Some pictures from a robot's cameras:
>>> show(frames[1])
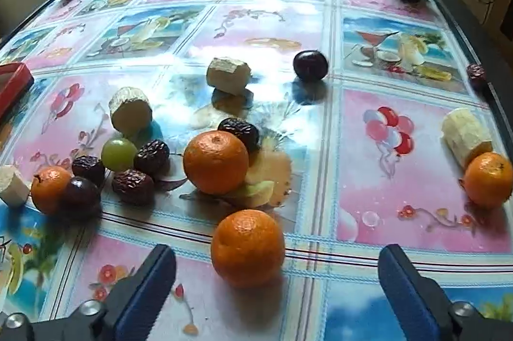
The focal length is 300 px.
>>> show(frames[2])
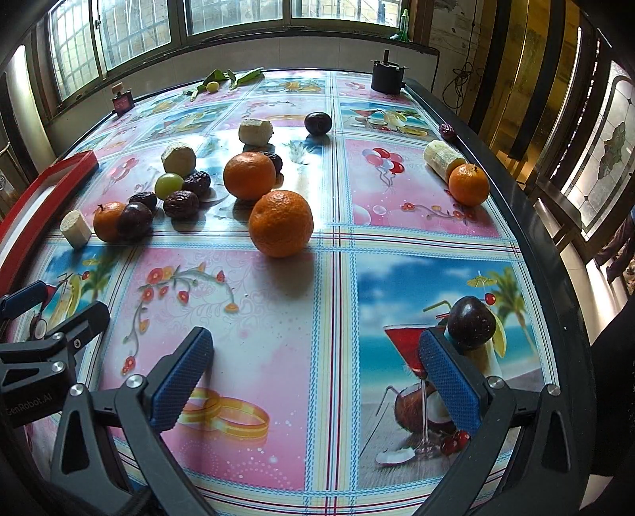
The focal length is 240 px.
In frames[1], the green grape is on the left.
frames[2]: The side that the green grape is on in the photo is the left.
